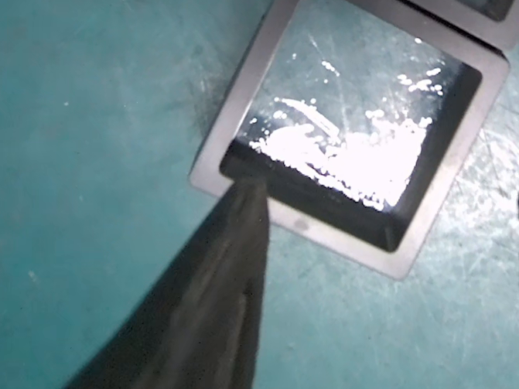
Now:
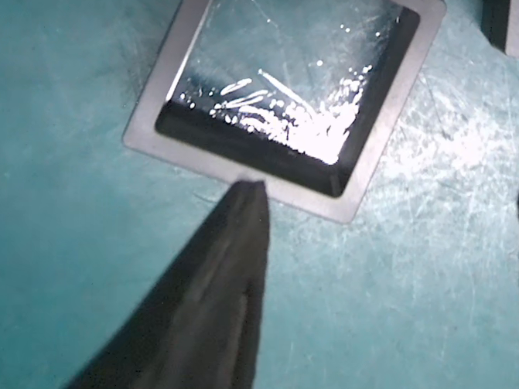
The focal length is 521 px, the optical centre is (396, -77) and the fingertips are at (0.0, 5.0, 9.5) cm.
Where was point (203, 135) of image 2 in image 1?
[264, 177]
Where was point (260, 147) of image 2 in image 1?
[316, 193]
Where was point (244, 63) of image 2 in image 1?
[304, 106]
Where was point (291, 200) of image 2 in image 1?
[345, 251]
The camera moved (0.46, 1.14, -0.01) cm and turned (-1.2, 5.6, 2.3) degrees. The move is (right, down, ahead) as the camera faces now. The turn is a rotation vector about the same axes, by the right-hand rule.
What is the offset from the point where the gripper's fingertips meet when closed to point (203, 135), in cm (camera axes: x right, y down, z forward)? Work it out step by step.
Match in image 1: (264, 177)
Lens distortion: small
Corrected for the turn = (264, 177) rotated by (1.2, -5.6, -2.3) degrees = (220, 177)
Shift in y = 177 - 135 = 42 px
Pixels from centre = 177 - (-77) = 254 px
Depth = (focal length × move down - pixels from centre × move ahead) / shift = (521 × 1.14 - 254 × (-0.01)) / 42 = (593.94 - (-2.54)) / 42 = 596.48 / 42 = 14.2 cm
Right of the camera ≈ -5.3 cm
Down from the camera ≈ 5.4 cm
From the fingertips = (right, down, depth) - fingertips = (-5.3, 5.4, 14.2) - (0.0, 5.0, 9.5) = (-5.3, 0.4, 4.7) cm
Would the fingertips close on that exact spot? no
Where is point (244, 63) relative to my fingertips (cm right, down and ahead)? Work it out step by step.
Match in image 1: (304, 106)
Lens distortion: small
Corrected for the turn = (304, 106) rotated by (1.2, -5.6, -2.3) degrees = (259, 102)
Shift in y = 102 - 63 = 39 px
Pixels from centre = 102 - (-77) = 179 px
Depth = (focal length × move down - pixels from centre × move ahead) / shift = (521 × 1.14 - 179 × (-0.01)) / 39 = (593.94 - (-1.79)) / 39 = 595.73 / 39 = 15.3 cm
Right of the camera ≈ -4.5 cm
Down from the camera ≈ 3.9 cm
From the fingertips = (right, down, depth) - fingertips = (-4.5, 3.9, 15.3) - (0.0, 5.0, 9.5) = (-4.5, -1.1, 5.8) cm
Would the fingertips close on that exact spot? no
